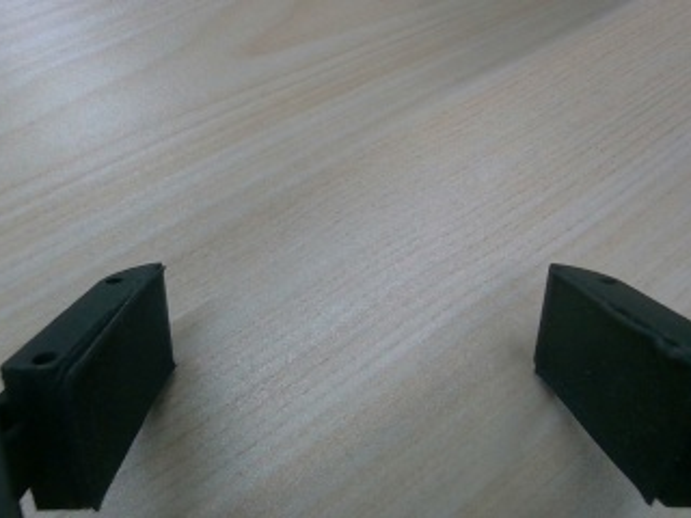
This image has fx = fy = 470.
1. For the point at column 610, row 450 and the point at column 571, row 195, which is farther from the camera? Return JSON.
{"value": "point at column 571, row 195"}
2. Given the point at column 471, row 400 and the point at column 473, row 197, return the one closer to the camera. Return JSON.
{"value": "point at column 471, row 400"}
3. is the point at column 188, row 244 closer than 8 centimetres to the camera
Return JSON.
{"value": false}
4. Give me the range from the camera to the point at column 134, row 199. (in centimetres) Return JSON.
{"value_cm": 12.5}
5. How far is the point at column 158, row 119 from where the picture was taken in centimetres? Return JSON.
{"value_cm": 13.9}
